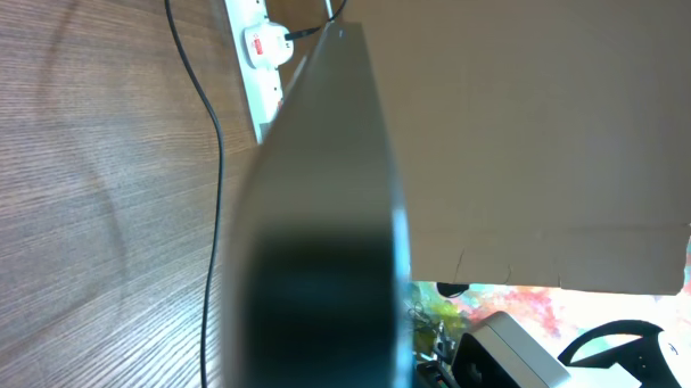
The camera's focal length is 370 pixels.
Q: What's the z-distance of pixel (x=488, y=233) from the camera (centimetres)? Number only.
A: 78.7
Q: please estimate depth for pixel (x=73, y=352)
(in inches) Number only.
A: 10.9
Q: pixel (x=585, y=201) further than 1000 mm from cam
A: No
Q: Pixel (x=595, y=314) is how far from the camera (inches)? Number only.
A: 81.1
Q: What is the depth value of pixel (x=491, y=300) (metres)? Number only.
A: 2.200
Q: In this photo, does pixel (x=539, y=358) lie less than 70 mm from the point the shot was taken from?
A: No
